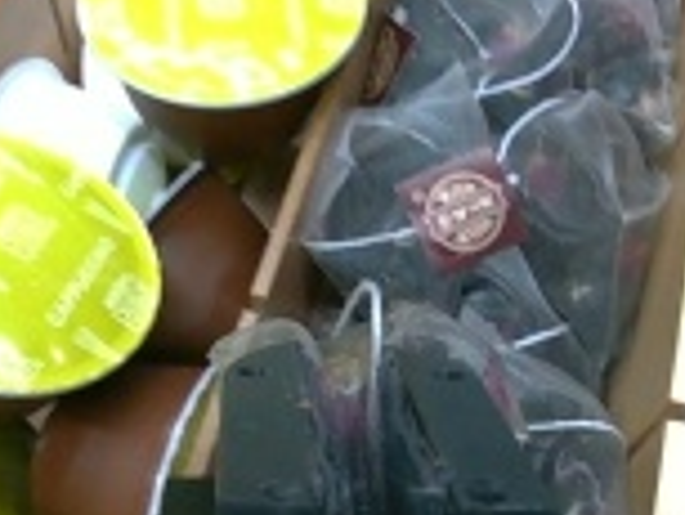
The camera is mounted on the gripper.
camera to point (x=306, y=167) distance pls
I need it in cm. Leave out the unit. 17.6
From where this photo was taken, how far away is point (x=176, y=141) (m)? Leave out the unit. 0.189
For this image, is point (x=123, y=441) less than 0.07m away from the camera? no
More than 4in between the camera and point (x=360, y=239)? yes
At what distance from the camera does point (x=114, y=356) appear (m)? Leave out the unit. 0.156
